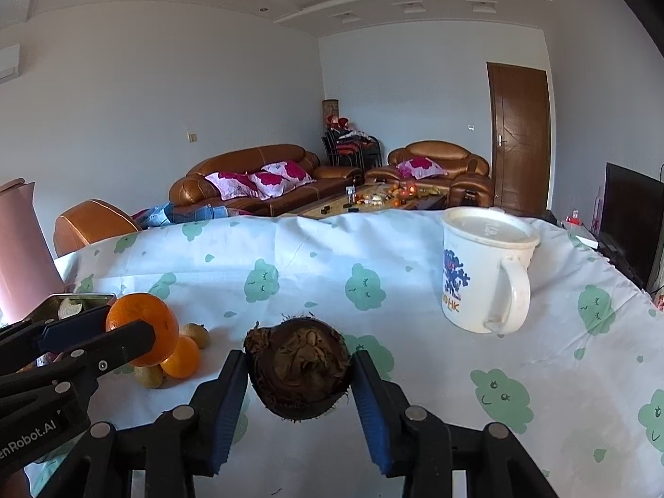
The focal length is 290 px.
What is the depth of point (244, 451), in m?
0.159
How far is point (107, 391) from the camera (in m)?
0.207
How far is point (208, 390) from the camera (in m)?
0.088
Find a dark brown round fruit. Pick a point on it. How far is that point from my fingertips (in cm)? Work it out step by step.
Where the fingertips would meet: pixel (299, 362), depth ~ 12.9 cm
Dark brown round fruit: pixel (299, 361), depth ~ 10.4 cm
Forward = object depth - fingertip depth = 10.4 - 12.9 = -2.5 cm
Right of the fingertips ~ 0.0 cm
Down from the fingertips ~ -0.7 cm
Total distance = sqrt(forward**2 + right**2 + down**2) = sqrt((-2.5)**2 + 0.0**2 + (-0.7)**2) = 2.6 cm
